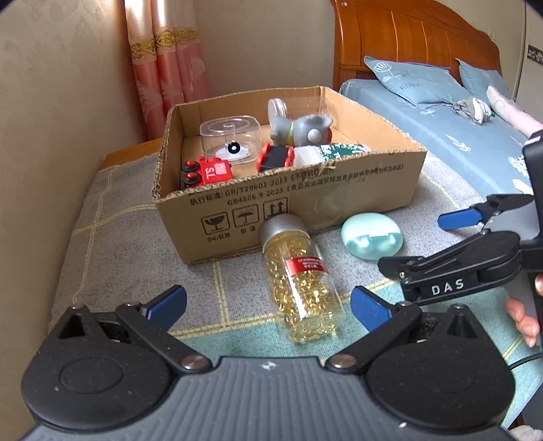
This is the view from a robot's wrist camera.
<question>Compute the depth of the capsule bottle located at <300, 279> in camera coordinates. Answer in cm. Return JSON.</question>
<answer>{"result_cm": 16.4}</answer>
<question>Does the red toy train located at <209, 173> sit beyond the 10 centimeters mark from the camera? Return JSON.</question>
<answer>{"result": true}</answer>
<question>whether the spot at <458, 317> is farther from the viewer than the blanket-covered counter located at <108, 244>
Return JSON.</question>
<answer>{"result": false}</answer>
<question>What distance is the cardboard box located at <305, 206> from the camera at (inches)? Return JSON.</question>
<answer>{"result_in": 8.2}</answer>
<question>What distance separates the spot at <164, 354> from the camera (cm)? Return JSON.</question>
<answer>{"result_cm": 6.3}</answer>
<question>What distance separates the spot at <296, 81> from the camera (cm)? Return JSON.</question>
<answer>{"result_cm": 126.4}</answer>
